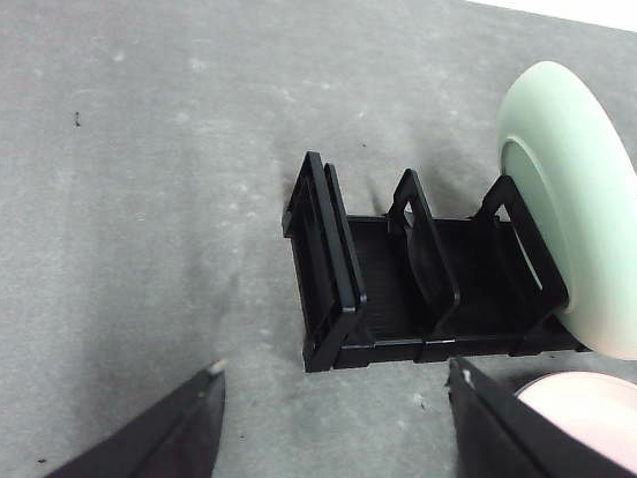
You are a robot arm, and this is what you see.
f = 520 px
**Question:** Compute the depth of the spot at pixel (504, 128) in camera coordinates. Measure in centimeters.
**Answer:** 35.0

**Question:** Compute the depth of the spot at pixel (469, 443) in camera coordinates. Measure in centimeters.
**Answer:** 10.4

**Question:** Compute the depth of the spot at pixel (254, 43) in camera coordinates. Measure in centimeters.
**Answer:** 52.8

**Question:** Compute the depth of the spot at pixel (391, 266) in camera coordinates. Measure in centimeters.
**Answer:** 39.7

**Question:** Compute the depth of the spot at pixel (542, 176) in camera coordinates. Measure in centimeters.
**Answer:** 29.4

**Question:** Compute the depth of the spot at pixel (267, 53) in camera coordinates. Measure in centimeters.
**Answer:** 52.3

